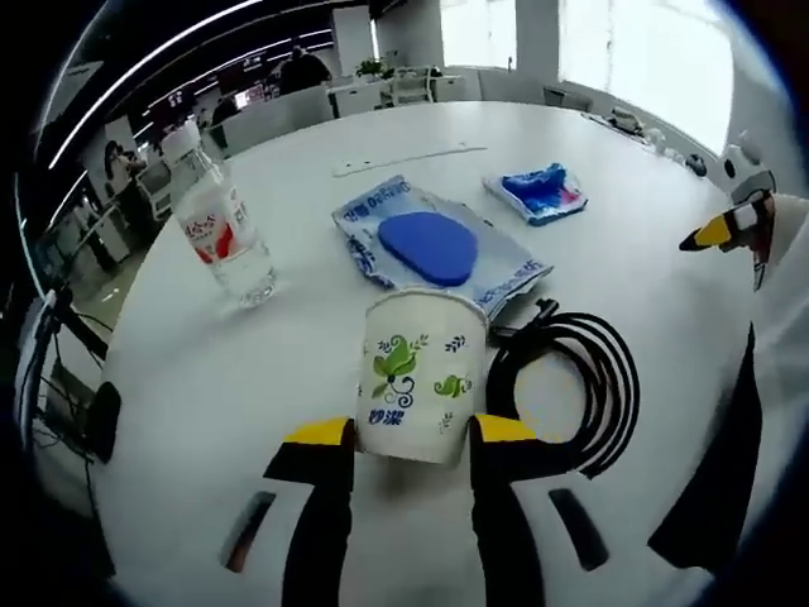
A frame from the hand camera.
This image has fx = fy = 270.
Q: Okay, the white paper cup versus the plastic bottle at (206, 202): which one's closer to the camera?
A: The white paper cup.
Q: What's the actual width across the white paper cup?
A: 55 millimeters.
